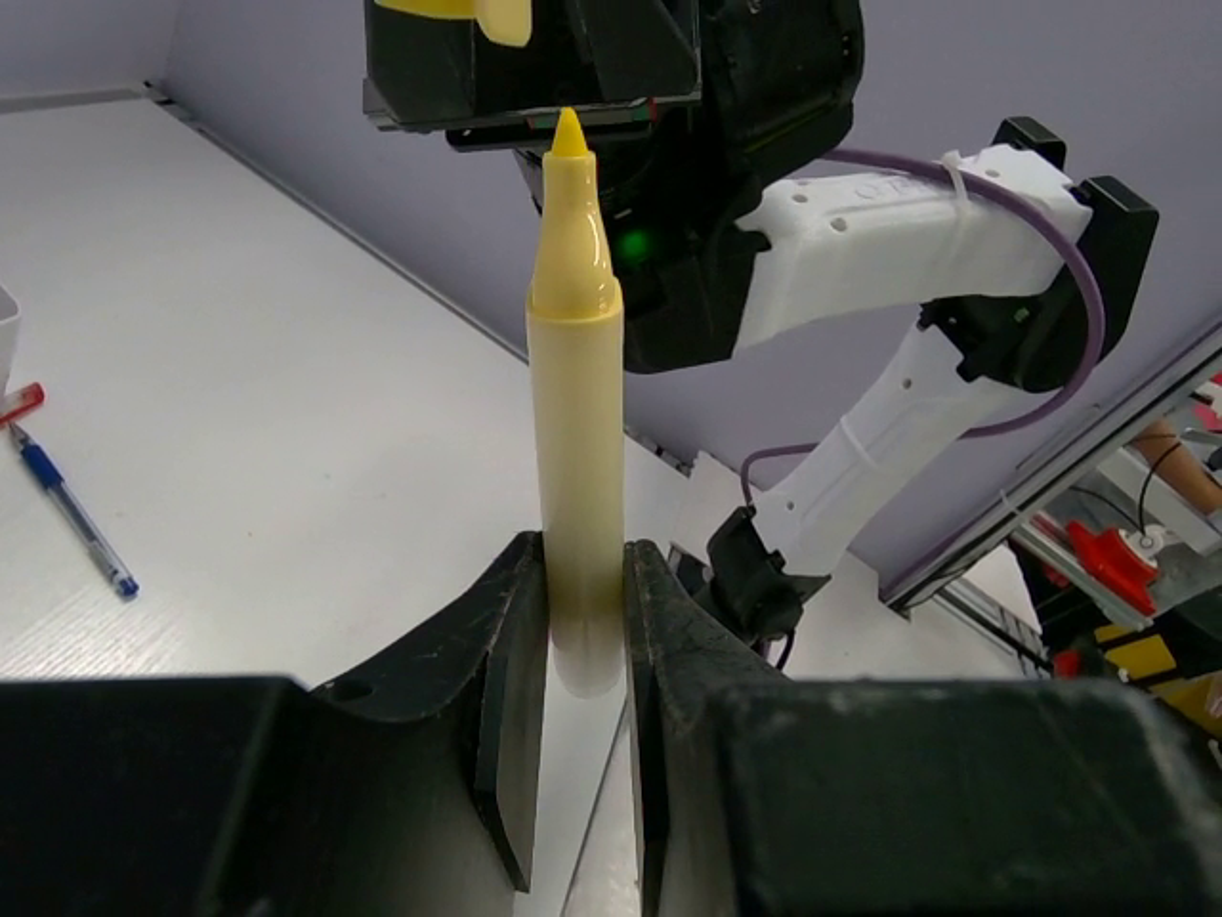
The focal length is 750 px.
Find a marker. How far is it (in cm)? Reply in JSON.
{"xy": [575, 304], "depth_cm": 10.8}
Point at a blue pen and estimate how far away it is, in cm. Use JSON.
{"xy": [31, 453], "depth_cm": 43.5}
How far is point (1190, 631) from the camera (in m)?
1.957
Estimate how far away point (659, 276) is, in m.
0.273
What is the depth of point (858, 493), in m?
0.501
